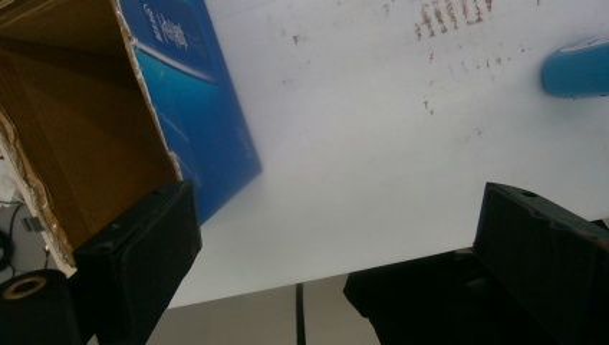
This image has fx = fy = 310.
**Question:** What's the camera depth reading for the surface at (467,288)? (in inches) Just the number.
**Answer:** 21.2

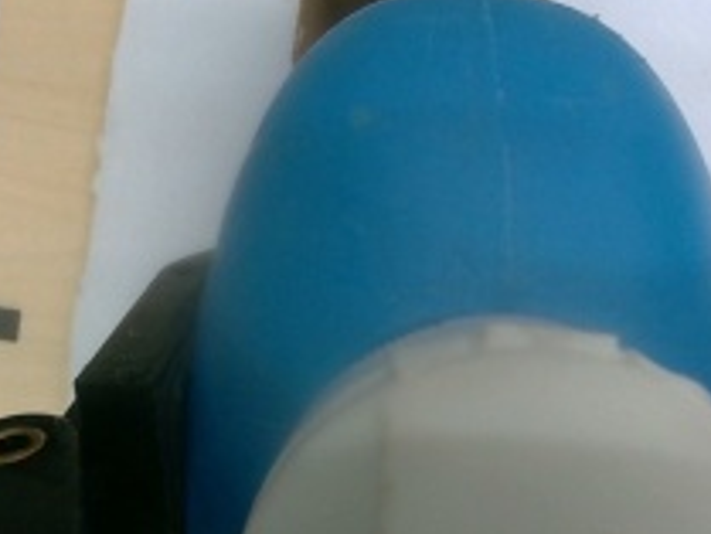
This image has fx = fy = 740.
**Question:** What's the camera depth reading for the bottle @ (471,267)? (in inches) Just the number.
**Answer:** 2.6

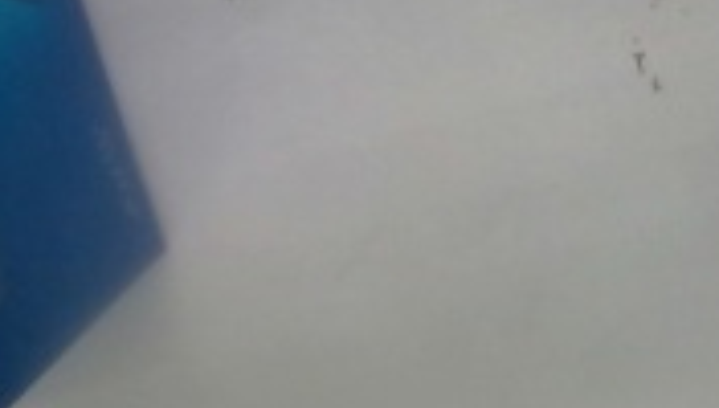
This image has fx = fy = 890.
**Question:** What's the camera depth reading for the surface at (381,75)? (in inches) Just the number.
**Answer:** 12.5

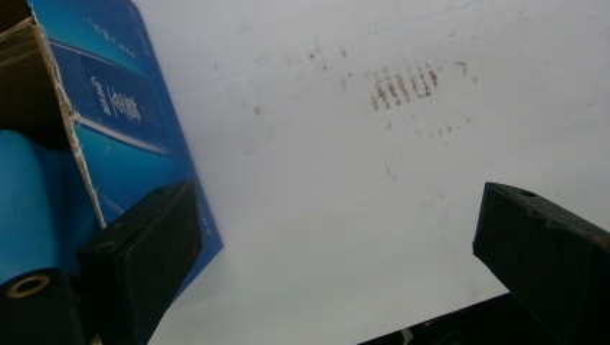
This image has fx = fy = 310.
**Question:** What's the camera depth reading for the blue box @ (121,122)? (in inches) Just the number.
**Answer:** 7.4

